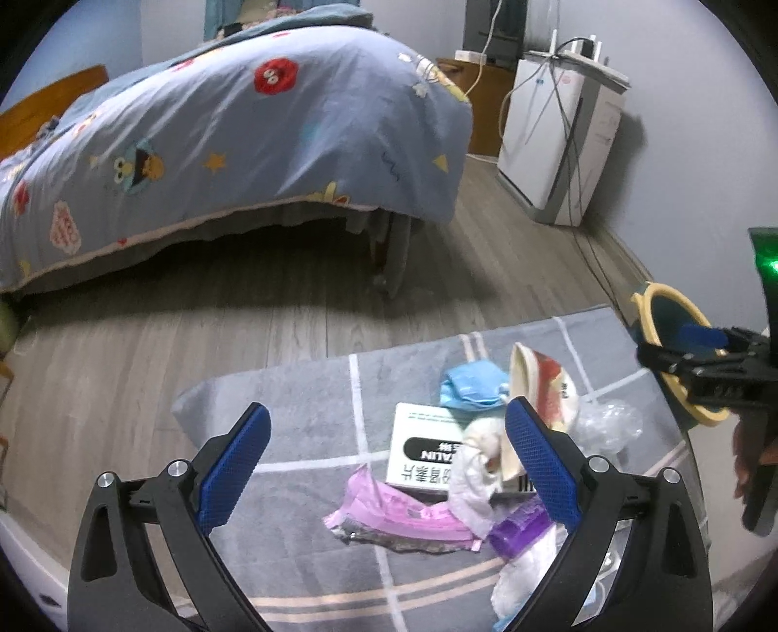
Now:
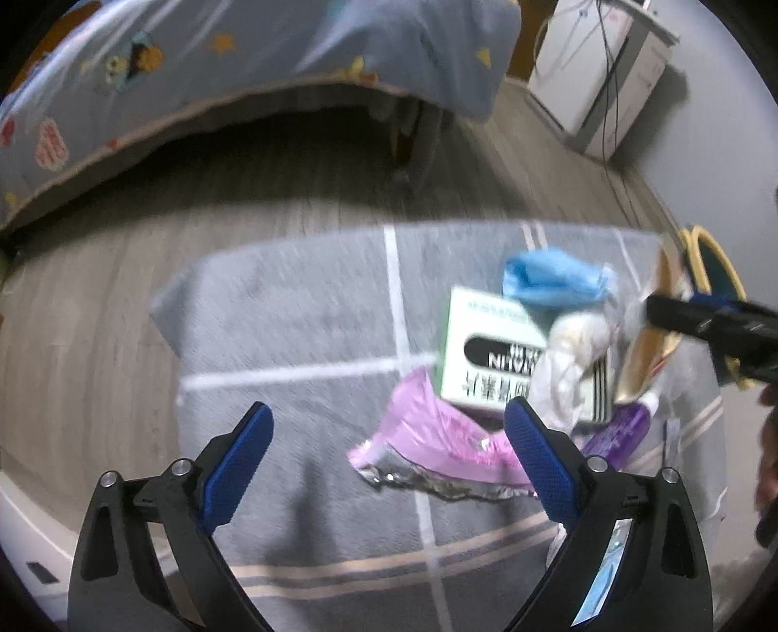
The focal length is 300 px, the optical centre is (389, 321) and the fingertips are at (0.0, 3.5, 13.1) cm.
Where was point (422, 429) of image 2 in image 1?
[366, 503]
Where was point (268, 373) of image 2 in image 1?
[268, 466]
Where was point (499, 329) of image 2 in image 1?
[431, 432]
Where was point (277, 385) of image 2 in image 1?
[275, 474]
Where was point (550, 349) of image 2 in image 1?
[462, 446]
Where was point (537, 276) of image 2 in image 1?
[461, 388]
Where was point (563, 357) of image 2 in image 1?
[470, 450]
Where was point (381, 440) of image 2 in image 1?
[343, 510]
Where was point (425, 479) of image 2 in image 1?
[377, 537]
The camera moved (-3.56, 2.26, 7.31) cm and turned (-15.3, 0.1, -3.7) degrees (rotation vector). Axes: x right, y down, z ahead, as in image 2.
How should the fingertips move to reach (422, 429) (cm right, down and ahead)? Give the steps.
Match in image 1: (366, 503)
Lens distortion: too large to triangulate
Depth by eye ≈ 13.5 cm
Right of the camera ≈ 1.5 cm
Down from the camera ≈ 5.1 cm
Offset = (right, down, depth) - fingertips = (1.5, 5.1, 13.5) - (0.0, 3.5, 13.1) = (1.5, 1.6, 0.4) cm
If I closed now, would that point be between the fingertips? maybe
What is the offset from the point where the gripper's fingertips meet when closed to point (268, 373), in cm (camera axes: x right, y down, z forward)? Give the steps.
Match in image 1: (268, 466)
Lens distortion: too large to triangulate
Depth by eye ≈ 16.3 cm
Right of the camera ≈ -7.1 cm
Down from the camera ≈ 3.0 cm
Offset = (right, down, depth) - fingertips = (-7.1, 3.0, 16.3) - (0.0, 3.5, 13.1) = (-7.1, -0.5, 3.2) cm
If I closed now, would that point be between the fingertips? no
